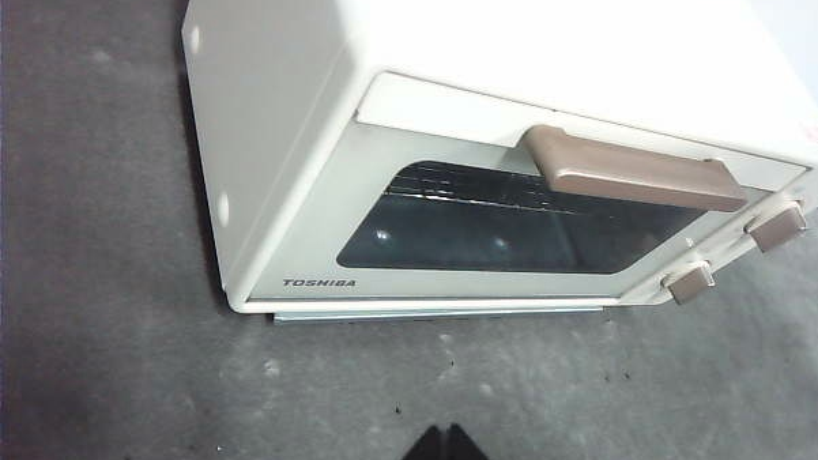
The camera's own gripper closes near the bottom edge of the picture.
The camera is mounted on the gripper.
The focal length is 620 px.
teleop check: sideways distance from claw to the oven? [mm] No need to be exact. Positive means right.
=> +29
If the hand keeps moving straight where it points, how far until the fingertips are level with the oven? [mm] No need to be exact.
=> 161
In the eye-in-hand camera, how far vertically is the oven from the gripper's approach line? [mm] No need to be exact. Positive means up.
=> +39
